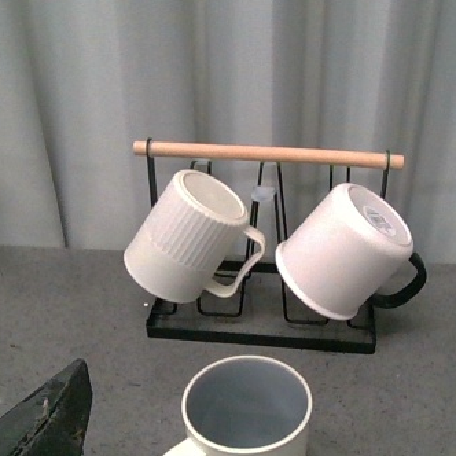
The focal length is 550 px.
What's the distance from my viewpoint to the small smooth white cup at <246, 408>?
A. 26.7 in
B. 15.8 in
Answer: B
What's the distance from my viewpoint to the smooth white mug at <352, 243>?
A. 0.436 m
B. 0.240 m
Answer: A
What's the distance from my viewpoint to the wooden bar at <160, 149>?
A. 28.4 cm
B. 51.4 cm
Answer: B
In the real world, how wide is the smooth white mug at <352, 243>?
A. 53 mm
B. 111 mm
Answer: B
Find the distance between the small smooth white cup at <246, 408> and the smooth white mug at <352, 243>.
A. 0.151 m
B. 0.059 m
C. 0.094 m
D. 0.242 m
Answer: A
